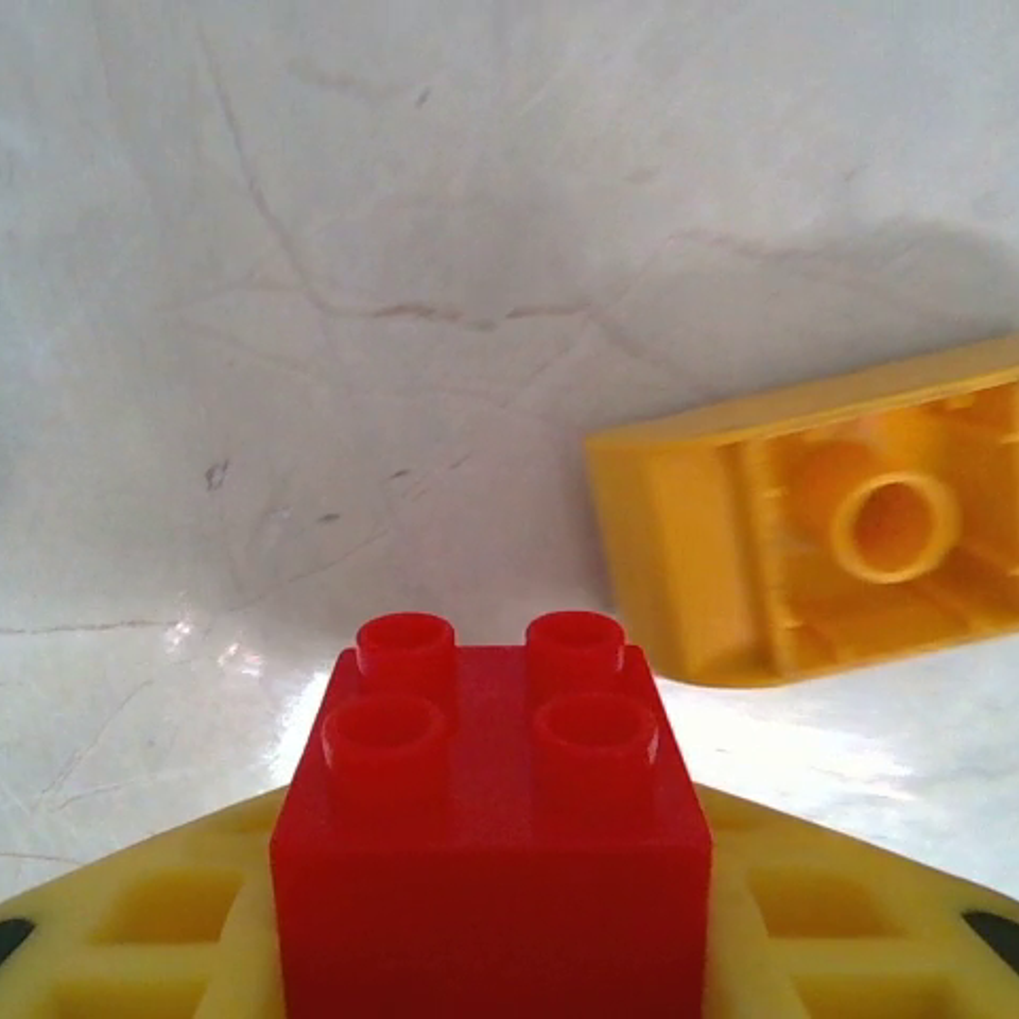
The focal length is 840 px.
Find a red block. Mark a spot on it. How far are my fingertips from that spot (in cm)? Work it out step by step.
Where the fingertips would meet: pixel (491, 827), depth: about 9.3 cm
Red block: pixel (489, 843), depth: about 5.3 cm
Forward = object depth - fingertip depth = 5.3 - 9.3 = -4.0 cm
Right of the fingertips: about 0.0 cm
Down from the fingertips: about -1.4 cm
Straight-line distance = sqrt(forward^2 + right^2 + down^2) = sqrt((-4.0)^2 + 0.0^2 + (-1.4)^2) = 4.2 cm
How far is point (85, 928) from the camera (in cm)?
6.1
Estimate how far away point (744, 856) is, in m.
0.071
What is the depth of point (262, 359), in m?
0.111
